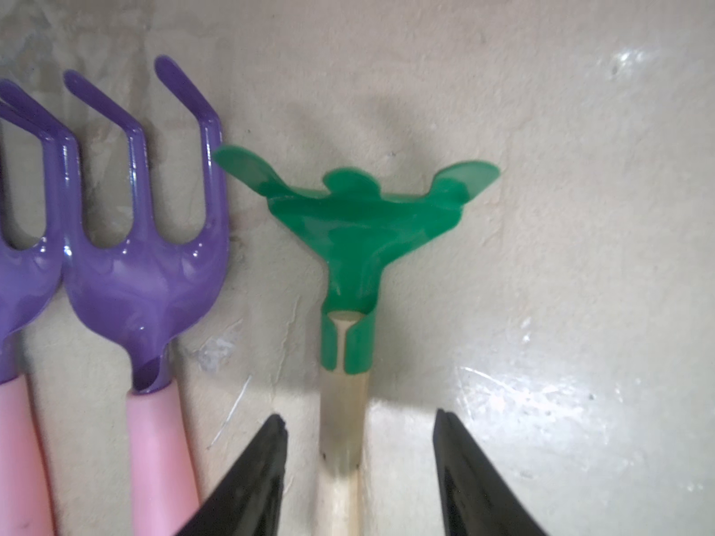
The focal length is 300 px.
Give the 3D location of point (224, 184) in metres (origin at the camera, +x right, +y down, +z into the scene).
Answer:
(-0.051, -0.030, 0.115)

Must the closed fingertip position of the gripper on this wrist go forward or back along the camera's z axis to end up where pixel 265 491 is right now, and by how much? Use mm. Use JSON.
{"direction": "back", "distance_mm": 18}

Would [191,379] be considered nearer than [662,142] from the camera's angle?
No

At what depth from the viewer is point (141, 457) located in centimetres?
11.8

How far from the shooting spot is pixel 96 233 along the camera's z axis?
0.129 metres

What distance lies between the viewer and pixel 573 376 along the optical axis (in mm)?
107

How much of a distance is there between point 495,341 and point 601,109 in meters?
0.080

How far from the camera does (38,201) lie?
0.431ft

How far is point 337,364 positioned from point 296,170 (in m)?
0.067

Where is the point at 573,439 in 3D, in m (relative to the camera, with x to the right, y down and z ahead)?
(0.080, 0.059, 0.111)

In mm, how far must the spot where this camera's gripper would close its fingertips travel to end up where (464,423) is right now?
45

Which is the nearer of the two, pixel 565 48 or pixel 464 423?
pixel 565 48

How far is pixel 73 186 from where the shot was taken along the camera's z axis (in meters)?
0.125

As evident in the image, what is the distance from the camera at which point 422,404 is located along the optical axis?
11.8 cm

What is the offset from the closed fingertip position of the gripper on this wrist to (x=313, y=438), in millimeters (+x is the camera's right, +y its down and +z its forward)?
(-20, 18, 31)

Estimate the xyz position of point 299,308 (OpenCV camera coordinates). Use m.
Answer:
(-0.023, 0.015, 0.120)

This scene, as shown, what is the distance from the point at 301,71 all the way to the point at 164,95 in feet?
0.181

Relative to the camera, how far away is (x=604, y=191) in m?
0.097

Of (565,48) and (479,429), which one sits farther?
(479,429)

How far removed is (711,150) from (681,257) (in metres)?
0.032

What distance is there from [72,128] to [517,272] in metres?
0.183

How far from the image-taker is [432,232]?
0.337ft

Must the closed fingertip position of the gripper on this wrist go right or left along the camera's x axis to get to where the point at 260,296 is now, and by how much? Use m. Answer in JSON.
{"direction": "left", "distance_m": 0.041}

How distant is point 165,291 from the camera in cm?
12.0

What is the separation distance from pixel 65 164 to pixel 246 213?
0.255 ft
